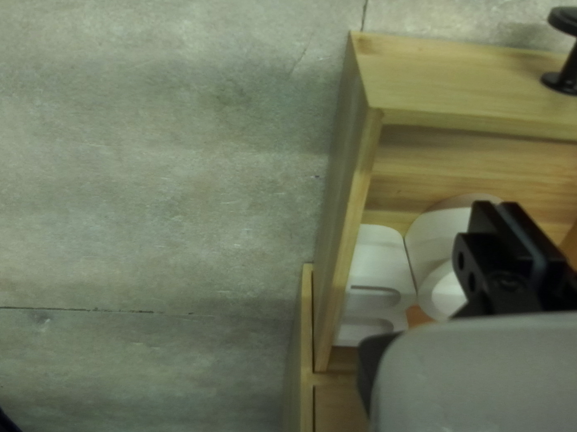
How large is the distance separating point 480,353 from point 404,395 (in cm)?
1.6

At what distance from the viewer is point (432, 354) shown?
0.073m

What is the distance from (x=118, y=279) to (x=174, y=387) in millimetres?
173

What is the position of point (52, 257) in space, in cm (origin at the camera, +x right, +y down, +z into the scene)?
(-15.4, 2.8, 29.3)

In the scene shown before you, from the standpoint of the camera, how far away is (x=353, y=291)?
22.6 centimetres

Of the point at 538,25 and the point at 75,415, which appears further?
the point at 75,415

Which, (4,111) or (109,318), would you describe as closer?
(4,111)

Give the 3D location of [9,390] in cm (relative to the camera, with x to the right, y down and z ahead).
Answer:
(-26.9, 16.9, 43.5)

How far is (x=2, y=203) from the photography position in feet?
0.854

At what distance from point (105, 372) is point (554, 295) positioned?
15.66 inches

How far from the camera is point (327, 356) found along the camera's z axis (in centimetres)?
22.1

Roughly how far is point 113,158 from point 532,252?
0.204m

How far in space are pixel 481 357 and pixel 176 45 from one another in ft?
0.573

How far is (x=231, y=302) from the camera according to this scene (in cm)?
32.5

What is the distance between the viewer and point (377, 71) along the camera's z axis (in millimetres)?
149

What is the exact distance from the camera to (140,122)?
8.59 inches

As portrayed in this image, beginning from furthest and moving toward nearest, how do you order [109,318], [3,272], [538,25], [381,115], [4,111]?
[109,318]
[3,272]
[4,111]
[538,25]
[381,115]

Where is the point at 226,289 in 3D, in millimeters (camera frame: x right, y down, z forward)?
(-44, 53, 313)

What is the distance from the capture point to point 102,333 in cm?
35.9

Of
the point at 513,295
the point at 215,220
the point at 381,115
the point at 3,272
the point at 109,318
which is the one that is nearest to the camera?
the point at 513,295

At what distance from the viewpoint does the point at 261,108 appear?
0.210m

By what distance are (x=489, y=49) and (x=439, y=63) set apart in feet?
0.122

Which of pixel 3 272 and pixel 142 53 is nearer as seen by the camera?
pixel 142 53
